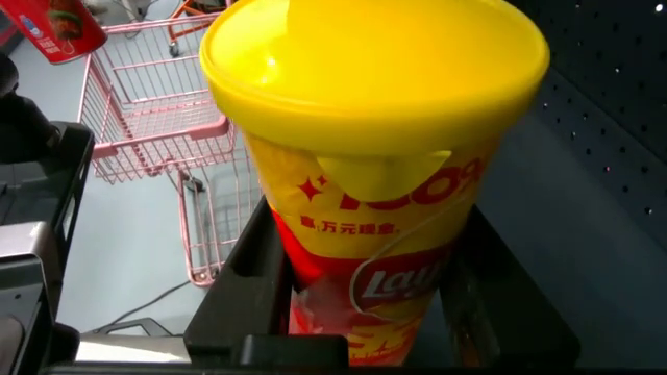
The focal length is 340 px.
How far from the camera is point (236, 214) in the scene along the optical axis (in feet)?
4.531

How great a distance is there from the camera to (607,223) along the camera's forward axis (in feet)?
0.974

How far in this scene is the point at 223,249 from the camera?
49.69 inches

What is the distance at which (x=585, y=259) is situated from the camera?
273mm

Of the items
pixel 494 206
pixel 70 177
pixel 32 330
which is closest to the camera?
pixel 494 206

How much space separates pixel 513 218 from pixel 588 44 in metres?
0.174

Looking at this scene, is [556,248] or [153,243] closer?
[556,248]

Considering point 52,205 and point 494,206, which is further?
point 52,205

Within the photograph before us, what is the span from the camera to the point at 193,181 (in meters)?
1.439

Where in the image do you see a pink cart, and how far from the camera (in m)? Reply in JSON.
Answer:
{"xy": [156, 124], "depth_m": 1.075}

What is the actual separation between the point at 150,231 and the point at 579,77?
1427 mm

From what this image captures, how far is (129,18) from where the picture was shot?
8.230 ft

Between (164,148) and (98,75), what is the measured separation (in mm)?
326

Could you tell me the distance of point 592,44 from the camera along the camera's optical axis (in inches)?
12.05

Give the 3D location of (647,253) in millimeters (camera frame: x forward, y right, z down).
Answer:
(277, 253, 53)

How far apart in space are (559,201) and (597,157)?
0.061m

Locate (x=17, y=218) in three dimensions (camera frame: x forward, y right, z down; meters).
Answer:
(0.449, -0.416, 0.039)

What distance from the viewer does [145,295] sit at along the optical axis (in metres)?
1.177
